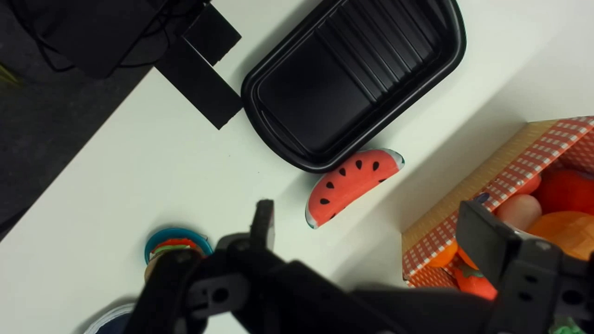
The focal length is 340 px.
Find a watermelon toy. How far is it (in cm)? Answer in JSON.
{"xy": [372, 165], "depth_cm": 39.7}
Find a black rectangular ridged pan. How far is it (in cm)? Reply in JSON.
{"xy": [370, 51], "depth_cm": 40.0}
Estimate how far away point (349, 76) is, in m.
0.409
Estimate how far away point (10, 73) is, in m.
1.175
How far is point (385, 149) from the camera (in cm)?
40.1
